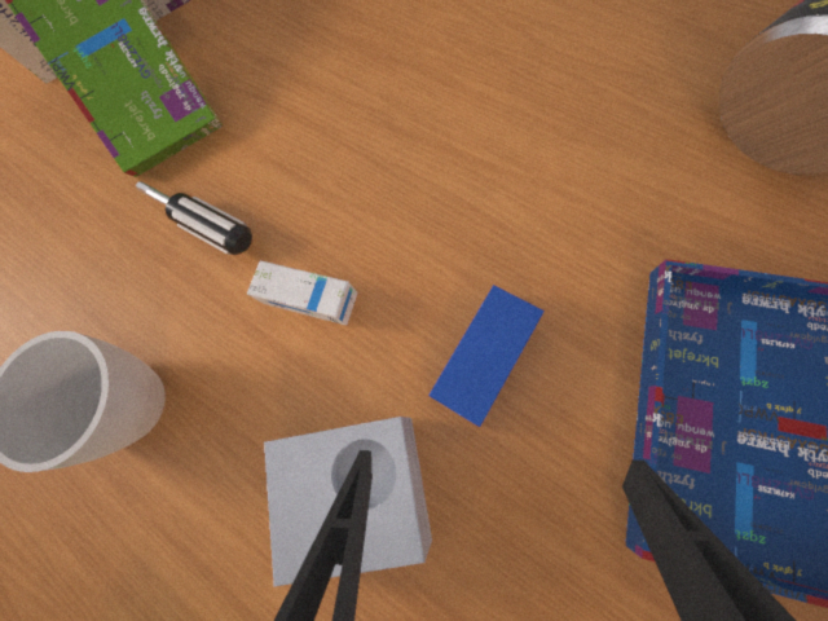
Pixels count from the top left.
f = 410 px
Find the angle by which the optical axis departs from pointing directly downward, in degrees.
17
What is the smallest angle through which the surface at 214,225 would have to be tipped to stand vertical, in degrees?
83
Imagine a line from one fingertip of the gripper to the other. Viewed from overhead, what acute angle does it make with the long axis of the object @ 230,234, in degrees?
28
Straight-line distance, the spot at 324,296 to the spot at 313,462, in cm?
7.9
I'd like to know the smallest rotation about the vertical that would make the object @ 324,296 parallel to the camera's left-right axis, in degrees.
16
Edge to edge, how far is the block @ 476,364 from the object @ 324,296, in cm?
5.9
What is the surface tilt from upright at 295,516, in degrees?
90
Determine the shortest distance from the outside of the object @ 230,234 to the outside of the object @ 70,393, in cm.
7.1
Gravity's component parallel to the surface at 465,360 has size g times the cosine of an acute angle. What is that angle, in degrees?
90
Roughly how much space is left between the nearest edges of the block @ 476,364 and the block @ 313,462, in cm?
1.4
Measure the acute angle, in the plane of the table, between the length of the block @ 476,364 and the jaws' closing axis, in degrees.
60
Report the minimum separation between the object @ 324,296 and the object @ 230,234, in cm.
2.2
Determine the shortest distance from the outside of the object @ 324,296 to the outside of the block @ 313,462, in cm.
5.4
